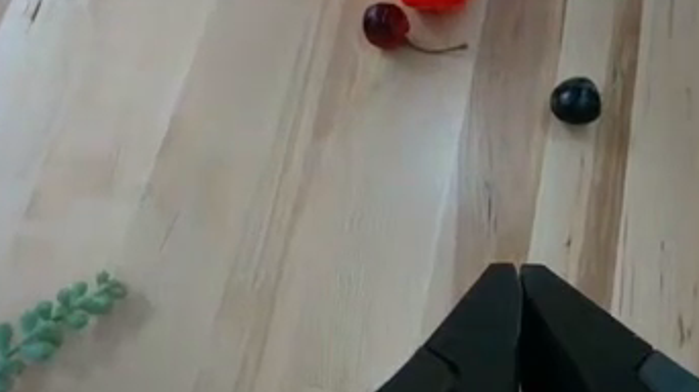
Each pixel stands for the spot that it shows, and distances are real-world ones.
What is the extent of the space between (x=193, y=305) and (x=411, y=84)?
14.6cm

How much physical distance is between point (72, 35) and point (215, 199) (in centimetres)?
10.6

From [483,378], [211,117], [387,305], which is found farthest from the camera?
[211,117]

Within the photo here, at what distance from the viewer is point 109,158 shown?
0.321 m

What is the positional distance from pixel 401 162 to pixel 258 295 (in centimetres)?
9.0

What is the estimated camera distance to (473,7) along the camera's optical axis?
34.9cm

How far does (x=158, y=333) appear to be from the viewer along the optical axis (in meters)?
0.299

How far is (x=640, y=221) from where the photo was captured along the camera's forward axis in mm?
315

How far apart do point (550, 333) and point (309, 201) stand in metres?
0.243

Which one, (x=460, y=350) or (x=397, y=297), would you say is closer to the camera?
(x=460, y=350)

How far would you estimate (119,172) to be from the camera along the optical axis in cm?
31.9

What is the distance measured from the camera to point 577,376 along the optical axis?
6.7cm

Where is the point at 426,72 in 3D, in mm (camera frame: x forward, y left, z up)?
(337, -40, 63)

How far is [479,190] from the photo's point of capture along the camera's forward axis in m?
0.319

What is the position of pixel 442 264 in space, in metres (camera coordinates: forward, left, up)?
(0.308, -0.044, -0.032)

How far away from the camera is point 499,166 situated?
1.060 ft

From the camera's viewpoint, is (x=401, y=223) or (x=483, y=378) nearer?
(x=483, y=378)

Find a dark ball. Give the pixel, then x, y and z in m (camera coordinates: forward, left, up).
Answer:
(577, 101), at (0.314, -0.113, 0.047)
